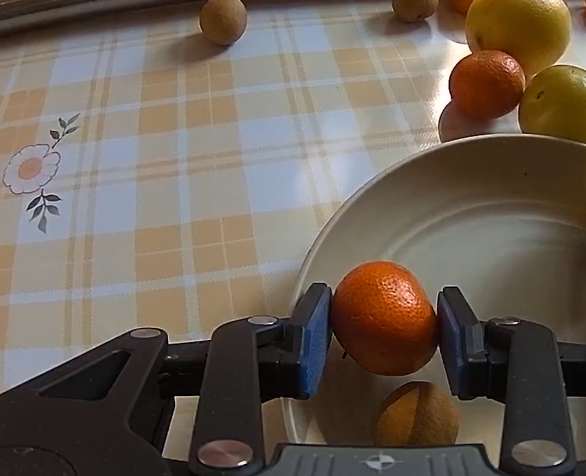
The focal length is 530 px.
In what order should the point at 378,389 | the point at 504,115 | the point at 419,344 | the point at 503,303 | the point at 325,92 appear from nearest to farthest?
the point at 419,344 → the point at 378,389 → the point at 503,303 → the point at 504,115 → the point at 325,92

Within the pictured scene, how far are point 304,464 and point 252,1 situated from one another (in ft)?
1.004

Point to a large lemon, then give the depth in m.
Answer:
(518, 23), 0.236 m

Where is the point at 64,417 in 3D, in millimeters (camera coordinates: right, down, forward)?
(-35, 27, 71)

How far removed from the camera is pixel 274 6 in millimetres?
309

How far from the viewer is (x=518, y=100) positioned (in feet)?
0.770

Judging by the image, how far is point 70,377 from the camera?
84 mm

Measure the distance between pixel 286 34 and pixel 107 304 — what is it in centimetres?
18.4

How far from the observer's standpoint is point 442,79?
27.0 cm

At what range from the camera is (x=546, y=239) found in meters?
0.205

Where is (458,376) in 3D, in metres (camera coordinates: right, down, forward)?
(0.033, 0.029, 0.103)

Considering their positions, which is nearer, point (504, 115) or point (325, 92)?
point (504, 115)

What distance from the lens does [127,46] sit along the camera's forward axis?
0.289m

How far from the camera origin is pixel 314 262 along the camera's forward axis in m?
0.175

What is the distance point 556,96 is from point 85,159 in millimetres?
220

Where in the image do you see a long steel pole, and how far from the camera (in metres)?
(107, 6), 0.295 metres

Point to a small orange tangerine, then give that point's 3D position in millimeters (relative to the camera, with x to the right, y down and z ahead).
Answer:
(385, 316), at (24, 21, 139)

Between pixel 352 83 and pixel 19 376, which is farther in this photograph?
pixel 352 83

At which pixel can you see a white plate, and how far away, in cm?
(463, 202), 20.8 cm

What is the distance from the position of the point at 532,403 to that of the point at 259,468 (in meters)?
0.041

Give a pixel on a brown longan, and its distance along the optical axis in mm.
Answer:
[417,415], 142 mm

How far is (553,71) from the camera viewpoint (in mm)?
216

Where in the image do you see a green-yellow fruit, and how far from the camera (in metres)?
[567, 102], 0.208 metres
